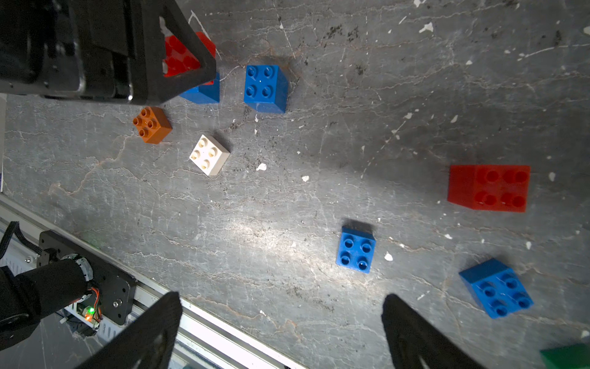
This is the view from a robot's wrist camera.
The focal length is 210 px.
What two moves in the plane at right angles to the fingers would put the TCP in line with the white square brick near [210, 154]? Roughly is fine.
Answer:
3 inches left / 0 inches up
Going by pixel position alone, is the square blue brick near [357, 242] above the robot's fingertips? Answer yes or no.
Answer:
yes
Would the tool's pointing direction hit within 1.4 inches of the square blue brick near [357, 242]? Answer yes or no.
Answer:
no
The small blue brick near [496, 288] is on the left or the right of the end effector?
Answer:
right
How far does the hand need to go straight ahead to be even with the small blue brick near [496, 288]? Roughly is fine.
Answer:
2 inches
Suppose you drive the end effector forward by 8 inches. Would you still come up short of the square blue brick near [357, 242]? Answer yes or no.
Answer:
no
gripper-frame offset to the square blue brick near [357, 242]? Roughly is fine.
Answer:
3 inches right / 2 inches down / 4 inches forward
